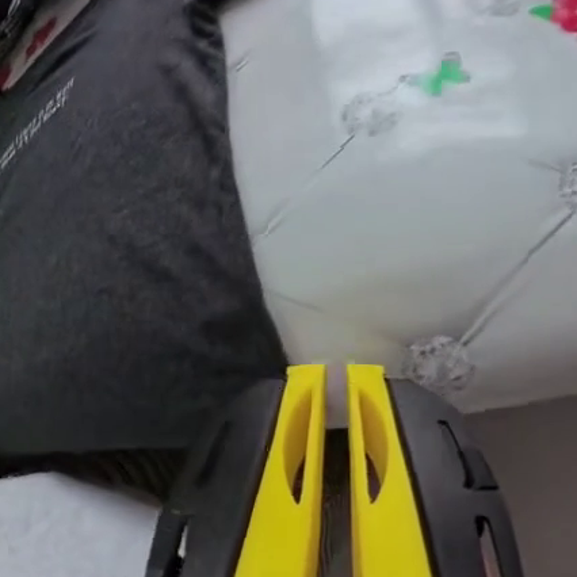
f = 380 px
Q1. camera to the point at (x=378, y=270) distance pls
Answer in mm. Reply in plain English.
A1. Roughly 176 mm from the viewpoint.

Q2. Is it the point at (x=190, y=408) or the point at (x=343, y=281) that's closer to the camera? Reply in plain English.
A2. The point at (x=343, y=281), I think.

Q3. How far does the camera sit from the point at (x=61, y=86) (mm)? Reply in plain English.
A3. I'd estimate 356 mm.

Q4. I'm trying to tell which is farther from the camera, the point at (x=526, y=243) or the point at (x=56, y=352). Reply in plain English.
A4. The point at (x=56, y=352) is further.

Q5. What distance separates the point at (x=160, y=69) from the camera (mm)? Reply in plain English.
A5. I'd say 276 mm.

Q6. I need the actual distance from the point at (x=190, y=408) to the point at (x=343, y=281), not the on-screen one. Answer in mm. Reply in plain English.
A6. It comes to 118 mm.

